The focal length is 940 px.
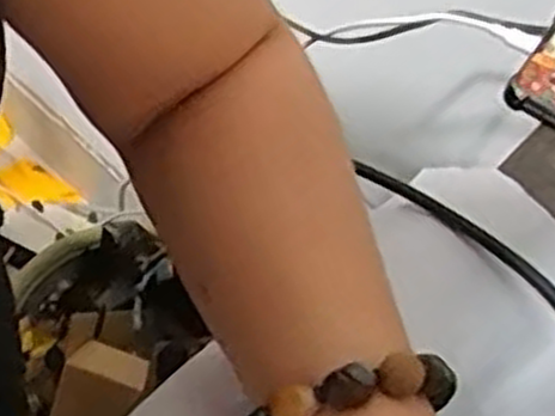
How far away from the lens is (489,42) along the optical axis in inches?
23.64

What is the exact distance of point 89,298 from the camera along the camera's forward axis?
89.8 centimetres

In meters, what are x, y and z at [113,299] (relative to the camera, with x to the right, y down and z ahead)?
(-0.160, 0.089, 0.901)

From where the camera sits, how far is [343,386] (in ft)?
0.916

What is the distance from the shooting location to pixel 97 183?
1249 millimetres

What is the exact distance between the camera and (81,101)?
381mm

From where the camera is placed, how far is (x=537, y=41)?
0.487 m

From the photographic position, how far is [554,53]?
47.7cm

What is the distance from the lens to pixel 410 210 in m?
0.438

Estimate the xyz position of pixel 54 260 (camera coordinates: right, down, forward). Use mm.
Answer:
(-217, 51, 900)

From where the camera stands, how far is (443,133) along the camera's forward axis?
2.267ft

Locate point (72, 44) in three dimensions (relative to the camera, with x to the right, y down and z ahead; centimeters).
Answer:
(-7.8, -6.2, 35.4)
